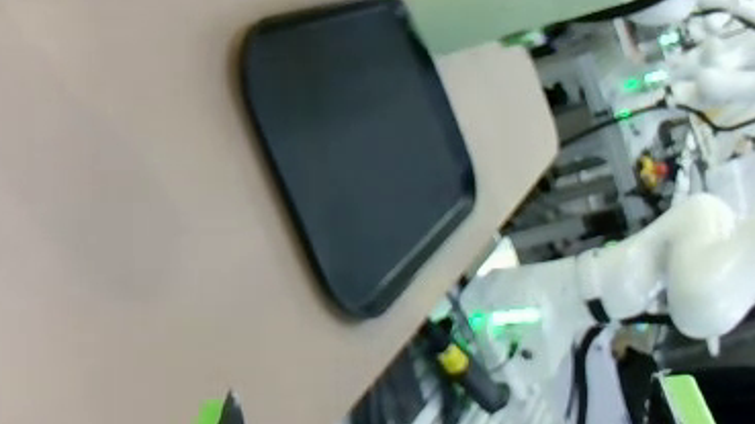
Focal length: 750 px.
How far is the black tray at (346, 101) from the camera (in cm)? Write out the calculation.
Physical size ≈ 26.1 cm
Edges: (308, 11), (417, 272)
Size in pixels = √((417 − 308)² + (272 − 11)²) = 283 px
Distance = focal length × physical size / size in pixels = 750 × 26.1 / 283 = 69.2 cm
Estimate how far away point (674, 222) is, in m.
1.012
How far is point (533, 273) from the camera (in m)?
1.128
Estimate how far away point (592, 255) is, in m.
1.098
